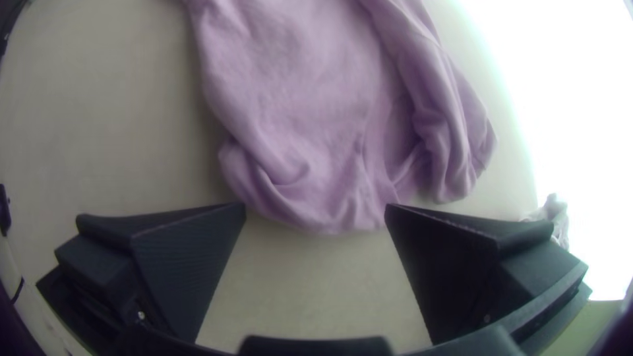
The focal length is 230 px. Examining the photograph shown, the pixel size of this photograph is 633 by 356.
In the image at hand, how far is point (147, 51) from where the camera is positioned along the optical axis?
11.7 centimetres

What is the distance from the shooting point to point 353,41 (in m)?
0.17

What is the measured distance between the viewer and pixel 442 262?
0.06 m

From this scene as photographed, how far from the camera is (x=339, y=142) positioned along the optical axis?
146 mm

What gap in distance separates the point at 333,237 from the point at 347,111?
85 mm

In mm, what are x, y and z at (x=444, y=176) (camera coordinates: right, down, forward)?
(101, 20, 159)

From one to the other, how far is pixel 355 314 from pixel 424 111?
16.8cm

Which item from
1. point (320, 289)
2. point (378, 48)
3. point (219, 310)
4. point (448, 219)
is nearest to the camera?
point (448, 219)

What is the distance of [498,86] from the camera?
10.40 inches

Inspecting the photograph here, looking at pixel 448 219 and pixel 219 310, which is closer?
pixel 448 219

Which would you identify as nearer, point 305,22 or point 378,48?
point 305,22

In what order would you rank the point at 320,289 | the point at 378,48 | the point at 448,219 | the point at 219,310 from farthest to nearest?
the point at 378,48, the point at 320,289, the point at 219,310, the point at 448,219

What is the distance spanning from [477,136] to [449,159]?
2.43 inches

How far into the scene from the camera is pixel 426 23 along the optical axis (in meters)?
0.18

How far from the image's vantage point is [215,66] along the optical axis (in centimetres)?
11.5

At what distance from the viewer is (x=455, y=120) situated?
151 mm

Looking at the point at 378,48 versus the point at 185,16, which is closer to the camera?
the point at 185,16

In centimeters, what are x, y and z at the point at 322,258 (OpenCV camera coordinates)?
(0.4, 7.3, 14.1)

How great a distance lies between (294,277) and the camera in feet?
0.44

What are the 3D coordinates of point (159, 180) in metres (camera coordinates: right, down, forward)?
(-0.096, 0.018, 0.114)

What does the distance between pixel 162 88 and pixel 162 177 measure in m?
0.06

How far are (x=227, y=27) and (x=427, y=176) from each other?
18.5cm

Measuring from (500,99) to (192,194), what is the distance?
39.9 centimetres
